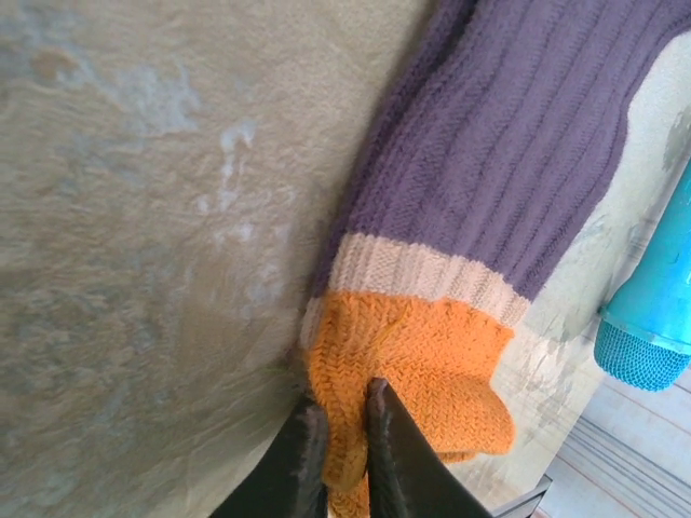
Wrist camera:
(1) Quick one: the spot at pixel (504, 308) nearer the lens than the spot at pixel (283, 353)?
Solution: no
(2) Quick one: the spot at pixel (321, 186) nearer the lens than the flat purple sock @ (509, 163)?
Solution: yes
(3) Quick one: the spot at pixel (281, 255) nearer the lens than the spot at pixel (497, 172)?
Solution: yes
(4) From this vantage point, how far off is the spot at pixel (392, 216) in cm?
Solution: roughly 8.1 centimeters
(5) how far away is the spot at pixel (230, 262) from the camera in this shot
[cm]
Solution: roughly 6.9 centimeters
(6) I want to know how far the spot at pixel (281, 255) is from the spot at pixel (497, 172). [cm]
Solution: roughly 5.5 centimeters
